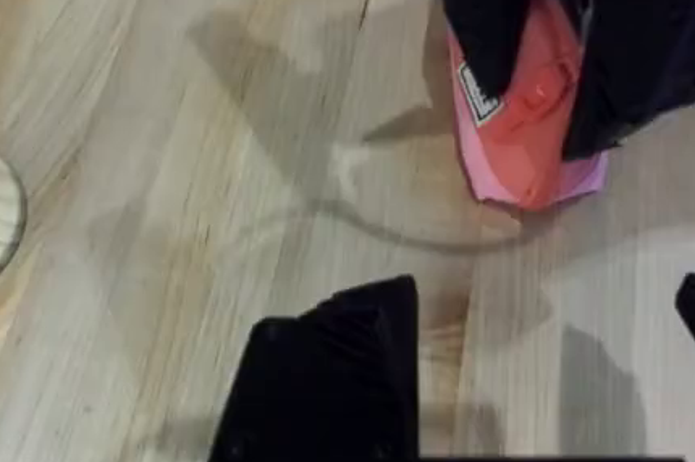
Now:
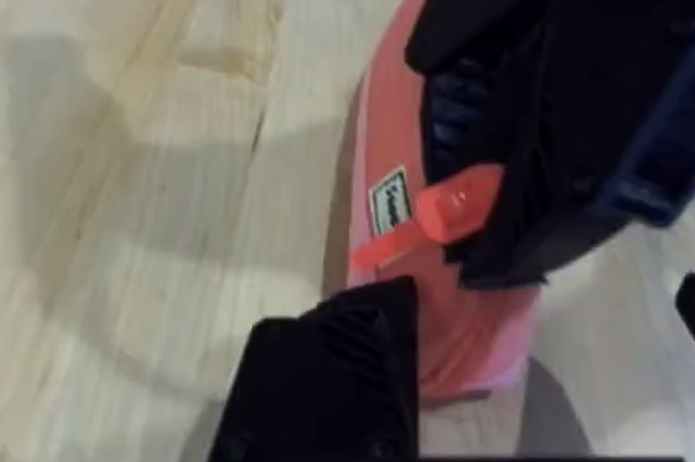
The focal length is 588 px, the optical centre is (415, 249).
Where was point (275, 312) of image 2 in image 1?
[373, 150]
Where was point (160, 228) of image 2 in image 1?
[295, 91]
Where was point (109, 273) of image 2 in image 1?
[263, 124]
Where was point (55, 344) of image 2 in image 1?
[235, 170]
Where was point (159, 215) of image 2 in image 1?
[294, 82]
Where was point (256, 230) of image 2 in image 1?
[361, 89]
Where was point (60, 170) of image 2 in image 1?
[229, 54]
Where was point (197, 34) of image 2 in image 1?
out of view
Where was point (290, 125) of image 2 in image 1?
out of view
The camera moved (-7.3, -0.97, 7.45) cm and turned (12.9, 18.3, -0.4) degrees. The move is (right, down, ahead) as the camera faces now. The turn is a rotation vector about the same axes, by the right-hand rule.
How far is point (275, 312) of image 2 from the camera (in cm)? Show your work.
In image 1: (373, 150)
Lens distortion: small
Without the rotation = (373, 150) rotated by (-12.9, -18.3, 0.4) degrees = (174, 281)
Disparity in x = 174 − 275 = -101 px
Pixels from centre = 174 − 415 = -241 px
Depth = (focal length × move right − pixels from centre × move ahead) ÷ disparity = (588 × (-7.3) − (-241) × 7.45) ÷ (-101) = (-4292.4 − (-1795.45)) ÷ (-101) = -2496.95 ÷ (-101) = 24.7 cm
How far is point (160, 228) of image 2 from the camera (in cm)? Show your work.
In image 1: (295, 91)
Lens distortion: small
Without the rotation = (295, 91) rotated by (-12.9, -18.3, 0.4) degrees = (87, 216)
Disparity in x = 87 − 160 = -73 px
Pixels from centre = 87 − 415 = -328 px
Depth = (focal length × move right − pixels from centre × move ahead) ÷ disparity = (588 × (-7.3) − (-328) × 7.45) ÷ (-73) = (-4292.4 − (-2443.6)) ÷ (-73) = -1848.8 ÷ (-73) = 25.3 cm
